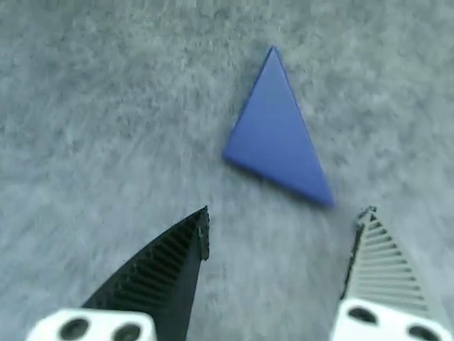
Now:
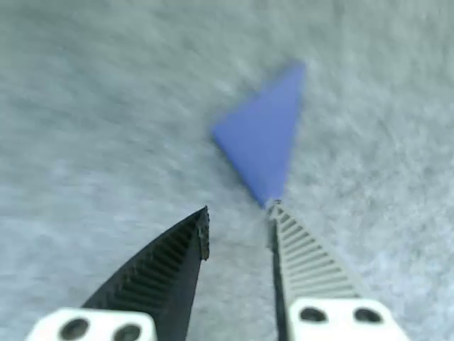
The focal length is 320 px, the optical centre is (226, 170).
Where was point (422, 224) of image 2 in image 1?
out of view
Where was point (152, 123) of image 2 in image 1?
[176, 91]
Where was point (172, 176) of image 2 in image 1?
[193, 148]
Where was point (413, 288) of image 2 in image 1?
[444, 282]
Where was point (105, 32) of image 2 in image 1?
out of view
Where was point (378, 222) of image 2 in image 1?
[411, 209]
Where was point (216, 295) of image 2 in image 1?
[232, 279]
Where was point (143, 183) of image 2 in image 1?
[161, 154]
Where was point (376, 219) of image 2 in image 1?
[409, 206]
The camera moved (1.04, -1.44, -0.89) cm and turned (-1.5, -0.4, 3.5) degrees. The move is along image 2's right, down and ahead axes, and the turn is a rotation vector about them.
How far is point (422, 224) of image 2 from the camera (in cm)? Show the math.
Same point in image 1: out of view, so can't triangulate
Depth by eye ~ 13.3 cm
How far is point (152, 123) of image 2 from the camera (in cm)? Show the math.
Same point in image 1: (176, 91)
Lens distortion: small
Corrected for the turn = (176, 91) rotated by (1.5, 0.4, -3.5) degrees = (173, 85)
Parallax in y = 85 - 123 = -38 px
Pixels from centre = 85 - 170 = -85 px
Depth = (focal length * move down - pixels from centre * move ahead) / parallax = (320 * (-1.44) - (-85) * (-0.89)) / (-38) = (-460.8 - 75.65) / (-38) = -536.45 / (-38) = 14.1 cm
